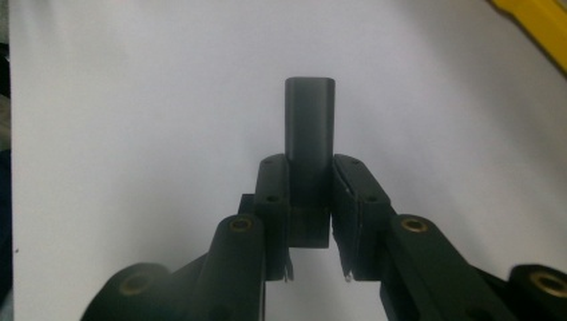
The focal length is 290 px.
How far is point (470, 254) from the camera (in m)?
0.15
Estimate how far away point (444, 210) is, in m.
0.16
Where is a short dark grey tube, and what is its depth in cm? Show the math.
Pixel: (309, 91)
Opposite edges: (309, 78), (309, 206)
Size in pixels = 206 − 78 = 128 px
Physical size ≈ 4.0 cm
Depth = focal length × physical size ÷ size in pixels = 290 × 4.0 ÷ 128 = 9.1 cm
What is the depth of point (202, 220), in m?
0.17
